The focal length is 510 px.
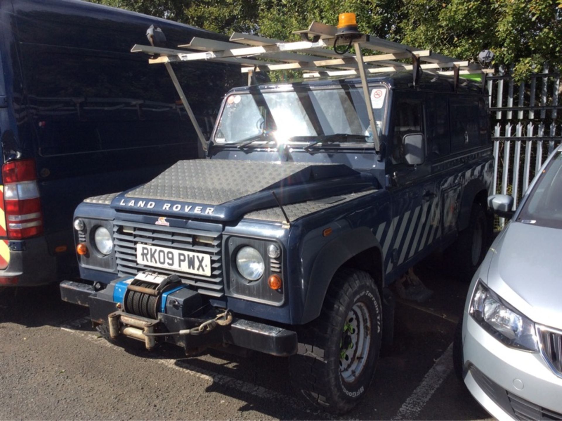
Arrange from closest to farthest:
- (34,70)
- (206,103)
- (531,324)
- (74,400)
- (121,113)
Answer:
(531,324) → (74,400) → (34,70) → (121,113) → (206,103)

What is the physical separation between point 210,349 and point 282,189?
1241 mm

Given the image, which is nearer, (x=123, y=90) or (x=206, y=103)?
(x=123, y=90)

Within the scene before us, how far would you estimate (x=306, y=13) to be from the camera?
10766 millimetres

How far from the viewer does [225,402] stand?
11.5 feet

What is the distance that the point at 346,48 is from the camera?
3494 mm

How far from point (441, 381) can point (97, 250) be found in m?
2.70

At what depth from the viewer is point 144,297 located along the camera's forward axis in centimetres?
309

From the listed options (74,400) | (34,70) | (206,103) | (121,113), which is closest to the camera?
(74,400)

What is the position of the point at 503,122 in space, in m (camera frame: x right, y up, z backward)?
(3.43, 1.35, -7.89)

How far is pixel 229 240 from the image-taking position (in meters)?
3.00

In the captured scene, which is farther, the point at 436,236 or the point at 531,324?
the point at 436,236

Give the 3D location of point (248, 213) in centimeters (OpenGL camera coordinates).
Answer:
(-20, -2, -310)

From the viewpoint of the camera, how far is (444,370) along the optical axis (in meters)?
3.93

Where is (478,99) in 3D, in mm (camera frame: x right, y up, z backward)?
(2346, 1324, -6074)

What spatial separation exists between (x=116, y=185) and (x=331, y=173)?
2.66 metres

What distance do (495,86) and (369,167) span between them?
4.96 meters

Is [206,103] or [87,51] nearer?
[87,51]

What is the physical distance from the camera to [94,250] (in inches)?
146

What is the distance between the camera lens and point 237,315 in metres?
3.12

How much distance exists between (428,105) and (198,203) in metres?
2.54

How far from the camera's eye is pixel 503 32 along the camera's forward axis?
7.30m

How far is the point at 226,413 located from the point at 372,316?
1.17 meters
